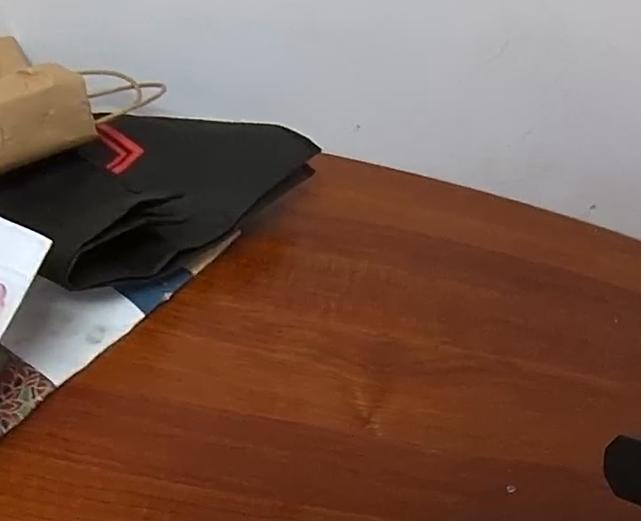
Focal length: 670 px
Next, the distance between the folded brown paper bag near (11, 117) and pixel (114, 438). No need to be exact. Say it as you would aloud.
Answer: Twenty-five centimetres
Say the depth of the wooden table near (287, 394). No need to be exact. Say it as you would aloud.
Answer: Forty-six centimetres
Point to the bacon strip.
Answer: Bacon strip not found
